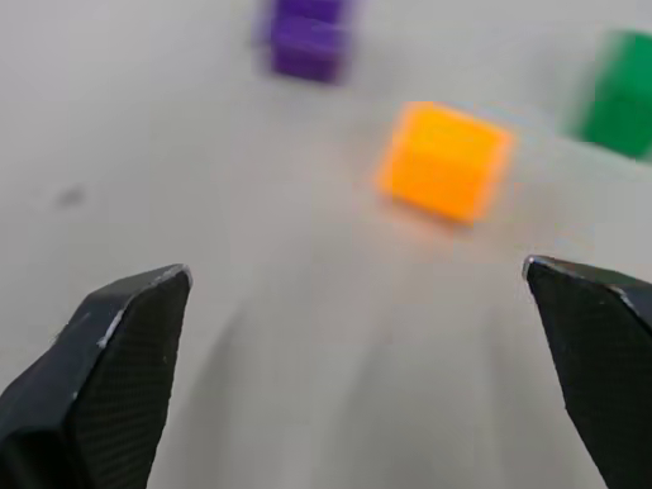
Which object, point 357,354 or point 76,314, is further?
point 357,354

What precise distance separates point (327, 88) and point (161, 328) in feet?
0.400

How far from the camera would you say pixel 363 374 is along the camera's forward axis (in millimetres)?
129

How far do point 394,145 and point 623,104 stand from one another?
75 mm

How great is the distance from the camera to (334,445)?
12.1 centimetres

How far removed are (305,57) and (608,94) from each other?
4.02 inches

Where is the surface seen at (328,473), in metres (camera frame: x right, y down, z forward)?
(0.001, 0.054, 0.117)

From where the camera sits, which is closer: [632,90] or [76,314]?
[76,314]

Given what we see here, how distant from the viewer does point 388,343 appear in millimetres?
133

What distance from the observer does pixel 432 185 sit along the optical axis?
0.485 ft

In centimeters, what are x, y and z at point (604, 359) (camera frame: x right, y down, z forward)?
(4.2, 1.7, 7.6)

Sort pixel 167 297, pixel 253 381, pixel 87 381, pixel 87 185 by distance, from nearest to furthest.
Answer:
pixel 87 381 → pixel 167 297 → pixel 253 381 → pixel 87 185

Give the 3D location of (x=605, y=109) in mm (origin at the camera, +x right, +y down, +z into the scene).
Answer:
(92, -45, 164)

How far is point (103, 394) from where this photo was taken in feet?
0.201

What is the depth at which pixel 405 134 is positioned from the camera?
5.74 inches

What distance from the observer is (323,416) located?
124mm

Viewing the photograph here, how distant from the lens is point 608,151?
0.171m

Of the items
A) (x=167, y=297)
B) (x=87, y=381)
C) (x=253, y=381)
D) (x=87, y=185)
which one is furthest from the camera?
(x=87, y=185)

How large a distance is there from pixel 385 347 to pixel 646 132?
0.115 meters

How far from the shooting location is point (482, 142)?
143 mm

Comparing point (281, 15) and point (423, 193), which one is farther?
point (281, 15)

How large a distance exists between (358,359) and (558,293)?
0.185 feet
